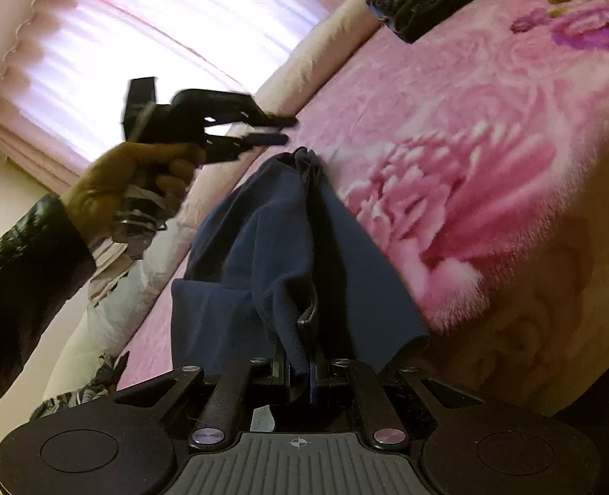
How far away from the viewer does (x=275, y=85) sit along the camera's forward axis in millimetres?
742

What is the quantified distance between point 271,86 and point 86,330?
4.029ft

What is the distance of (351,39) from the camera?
66.4cm

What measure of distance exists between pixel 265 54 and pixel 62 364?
77.13 inches

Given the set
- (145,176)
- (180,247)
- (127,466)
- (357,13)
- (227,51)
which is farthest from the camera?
(227,51)

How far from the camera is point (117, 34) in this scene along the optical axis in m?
1.256

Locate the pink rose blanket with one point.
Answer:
(486, 160)

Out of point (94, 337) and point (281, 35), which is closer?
point (94, 337)

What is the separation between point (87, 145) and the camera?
5.212ft

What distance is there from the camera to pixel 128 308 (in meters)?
0.984

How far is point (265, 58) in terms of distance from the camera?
1.621 metres

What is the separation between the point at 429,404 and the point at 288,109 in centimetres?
78.8

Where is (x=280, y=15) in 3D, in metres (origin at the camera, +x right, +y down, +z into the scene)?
(-0.126, -1.429, 1.495)

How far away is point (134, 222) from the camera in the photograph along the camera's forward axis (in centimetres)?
26.3

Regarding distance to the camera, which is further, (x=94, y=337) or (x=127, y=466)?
(x=94, y=337)

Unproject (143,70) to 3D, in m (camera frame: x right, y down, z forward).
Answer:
(-0.943, -1.091, 1.448)

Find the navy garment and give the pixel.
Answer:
(283,251)

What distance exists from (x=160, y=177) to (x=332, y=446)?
290 millimetres

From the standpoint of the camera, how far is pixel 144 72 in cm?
145.9
